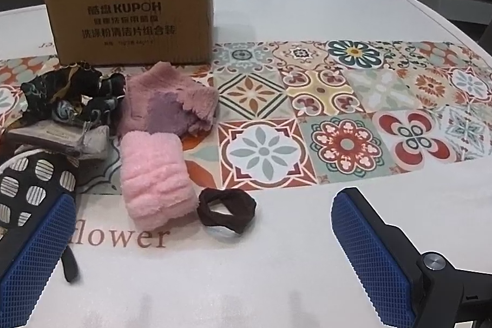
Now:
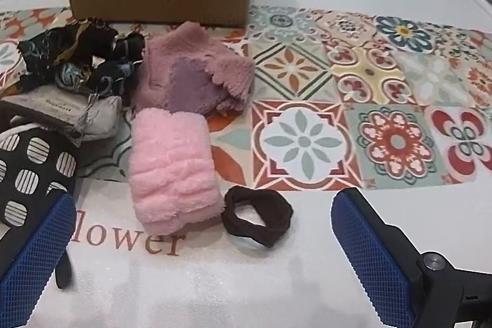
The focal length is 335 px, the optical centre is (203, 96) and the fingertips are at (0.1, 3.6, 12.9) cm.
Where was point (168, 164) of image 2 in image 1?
[150, 171]
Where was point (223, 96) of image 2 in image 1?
[193, 120]
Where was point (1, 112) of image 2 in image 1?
[7, 144]
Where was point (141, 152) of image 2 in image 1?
[128, 163]
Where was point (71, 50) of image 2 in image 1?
[64, 89]
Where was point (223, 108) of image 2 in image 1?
[193, 130]
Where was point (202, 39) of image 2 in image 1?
[173, 75]
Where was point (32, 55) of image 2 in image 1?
[33, 94]
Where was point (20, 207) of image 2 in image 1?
[28, 215]
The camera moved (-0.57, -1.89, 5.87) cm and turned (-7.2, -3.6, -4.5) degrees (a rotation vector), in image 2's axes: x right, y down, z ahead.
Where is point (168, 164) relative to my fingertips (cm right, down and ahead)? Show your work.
Same point in image 1: (150, 171)
Lens distortion: small
Without the rotation = (150, 171) rotated by (7.2, 3.6, 4.5) degrees = (168, 124)
Disparity in y = 124 - 164 = -40 px
Pixels from centre = 124 - 96 = 28 px
Depth = (focal length * move down - pixels from centre * move ahead) / disparity = (335 * (-1.89) - 28 * 5.87) / (-40) = (-633.15 - 164.36) / (-40) = -797.51 / (-40) = 19.9 cm
Right of the camera = (x - centre x) * depth / focal length = (168 - 203) * 19.9 / 335 = -2.1 cm
Down from the camera = (y - centre y) * depth / focal length = (164 - 96) * 19.9 / 335 = 4.0 cm
From the fingertips = (right, down, depth) - fingertips = (-2.1, 4.0, 19.9) - (0.1, 3.6, 12.9) = (-2.2, 0.4, 7.0) cm
Between the fingers? no
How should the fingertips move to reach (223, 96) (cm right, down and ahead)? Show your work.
Same point in image 1: (193, 120)
Lens distortion: small
Without the rotation = (193, 120) rotated by (7.2, 3.6, 4.5) degrees = (214, 78)
Disparity in y = 78 - 96 = -18 px
Pixels from centre = 78 - 96 = -18 px
Depth = (focal length * move down - pixels from centre * move ahead) / disparity = (335 * (-1.89) - (-18) * 5.87) / (-18) = (-633.15 - (-105.66)) / (-18) = -527.49 / (-18) = 29.3 cm
Right of the camera = (x - centre x) * depth / focal length = (223 - 203) * 29.3 / 335 = 1.7 cm
Down from the camera = (y - centre y) * depth / focal length = (96 - 96) * 29.3 / 335 = 0.0 cm
From the fingertips = (right, down, depth) - fingertips = (1.7, 0.0, 29.3) - (0.1, 3.6, 12.9) = (1.6, -3.6, 16.4) cm
Between the fingers? no
